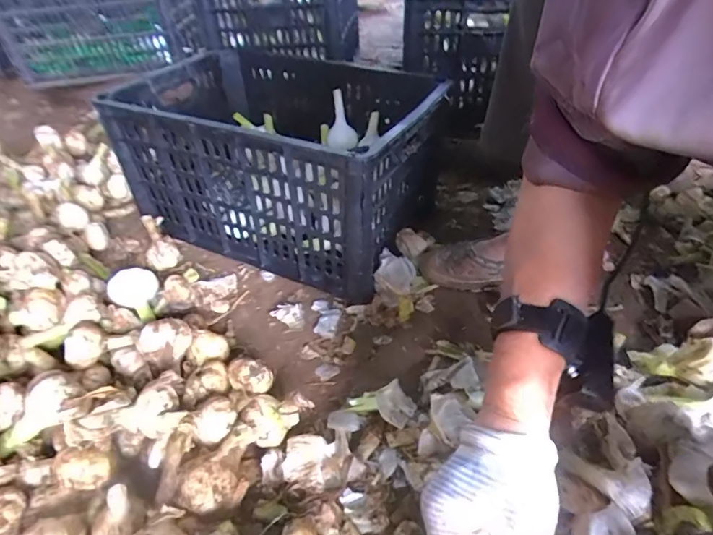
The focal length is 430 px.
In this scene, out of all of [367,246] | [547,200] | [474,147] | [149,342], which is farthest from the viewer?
[474,147]

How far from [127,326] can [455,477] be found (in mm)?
462

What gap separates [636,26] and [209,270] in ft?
2.030

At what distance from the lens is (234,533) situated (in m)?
0.339

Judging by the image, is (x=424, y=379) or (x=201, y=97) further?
(x=201, y=97)

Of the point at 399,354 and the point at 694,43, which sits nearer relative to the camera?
the point at 694,43

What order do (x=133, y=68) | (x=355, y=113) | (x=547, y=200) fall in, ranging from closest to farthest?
(x=547, y=200) < (x=355, y=113) < (x=133, y=68)

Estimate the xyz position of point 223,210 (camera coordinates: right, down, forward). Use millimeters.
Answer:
(-197, -85, 638)

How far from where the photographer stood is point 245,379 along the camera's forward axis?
454mm

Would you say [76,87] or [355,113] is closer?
[355,113]

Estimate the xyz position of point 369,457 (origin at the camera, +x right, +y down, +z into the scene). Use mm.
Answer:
(13, 195, 442)

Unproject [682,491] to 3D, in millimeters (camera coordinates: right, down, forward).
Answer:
(256, 176, 338)

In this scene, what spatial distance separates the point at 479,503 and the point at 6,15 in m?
1.372

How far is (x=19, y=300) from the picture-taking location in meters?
0.487

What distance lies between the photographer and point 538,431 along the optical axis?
0.268m

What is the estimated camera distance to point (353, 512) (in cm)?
40.1

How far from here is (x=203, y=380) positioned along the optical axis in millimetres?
464

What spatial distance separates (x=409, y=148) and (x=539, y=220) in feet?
1.001

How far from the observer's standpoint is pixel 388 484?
422 millimetres

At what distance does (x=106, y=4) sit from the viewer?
108.0cm

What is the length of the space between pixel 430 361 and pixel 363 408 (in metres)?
0.107

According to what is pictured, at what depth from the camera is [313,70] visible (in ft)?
2.631

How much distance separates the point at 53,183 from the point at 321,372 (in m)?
0.602
